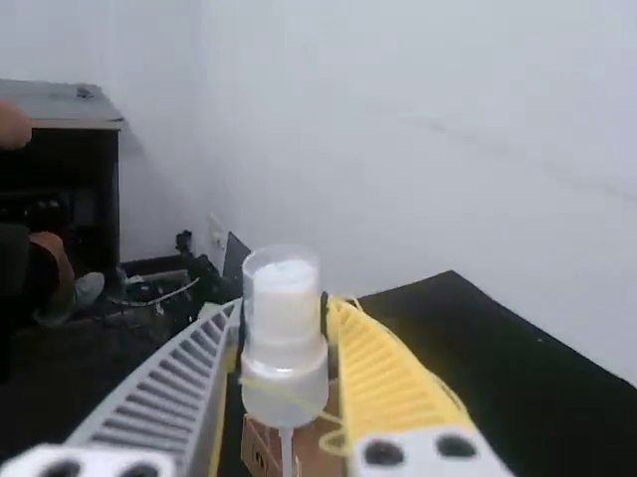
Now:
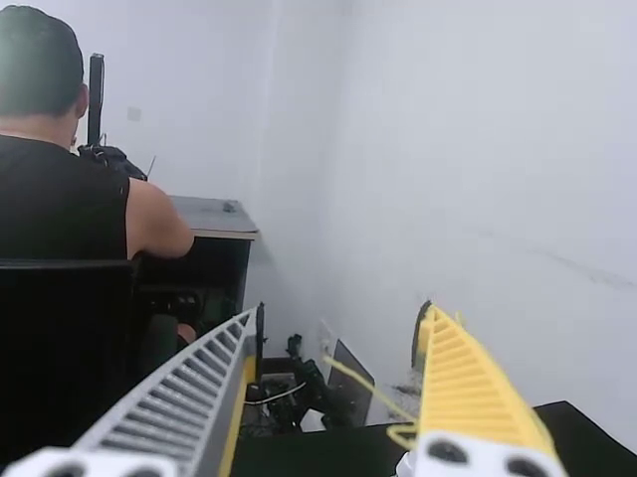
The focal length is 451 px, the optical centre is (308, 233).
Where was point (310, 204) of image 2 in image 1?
[184, 83]
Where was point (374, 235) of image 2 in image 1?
[259, 115]
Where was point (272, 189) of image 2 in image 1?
[135, 65]
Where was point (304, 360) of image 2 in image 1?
[195, 255]
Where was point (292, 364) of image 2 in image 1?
[183, 261]
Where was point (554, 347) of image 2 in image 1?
[441, 218]
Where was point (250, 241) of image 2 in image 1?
[116, 132]
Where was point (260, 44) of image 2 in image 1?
out of view
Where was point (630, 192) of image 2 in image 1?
[524, 46]
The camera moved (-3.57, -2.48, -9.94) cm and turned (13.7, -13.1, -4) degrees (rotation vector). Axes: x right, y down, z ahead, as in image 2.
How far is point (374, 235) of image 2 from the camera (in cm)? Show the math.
Same point in image 1: (259, 115)
Lens distortion: small
Corrected for the turn = (259, 115) rotated by (-13.7, 13.1, 4) degrees = (367, 226)
Disparity in y = 226 - 235 = -9 px, too small to triangulate
Estimated depth: about 137.1 cm
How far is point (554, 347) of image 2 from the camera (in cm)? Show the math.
Same point in image 1: (441, 218)
Lens distortion: small
Corrected for the turn = (441, 218) rotated by (-13.7, 13.1, 4) degrees = (566, 346)
Disparity in x = 566 - 554 = 12 px
Pixels from centre = 566 - 308 = 258 px
Depth = (focal length * move right - pixels from centre * move ahead) / disparity = (451 * (-3.57) - 258 * (-9.94)) / 12 = (-1610.07 - (-2564.52)) / 12 = 954.45 / 12 = 79.5 cm
